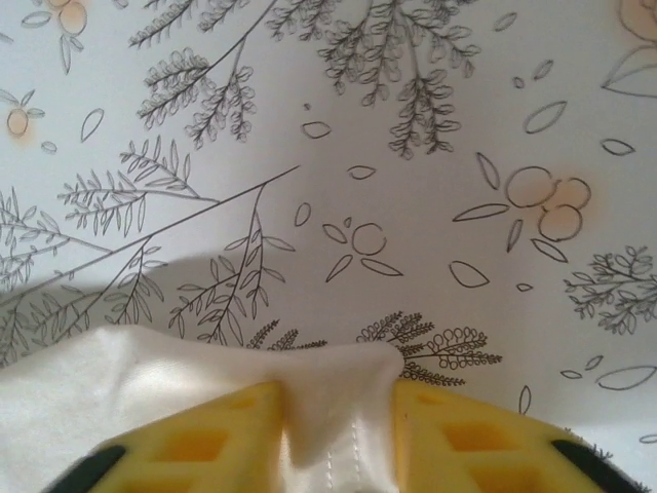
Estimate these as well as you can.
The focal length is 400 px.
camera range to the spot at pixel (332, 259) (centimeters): 10.0
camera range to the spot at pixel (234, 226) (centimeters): 10.6
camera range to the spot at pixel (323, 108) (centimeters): 9.5
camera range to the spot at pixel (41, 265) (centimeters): 12.9
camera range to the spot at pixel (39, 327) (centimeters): 13.2
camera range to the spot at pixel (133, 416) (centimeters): 11.7
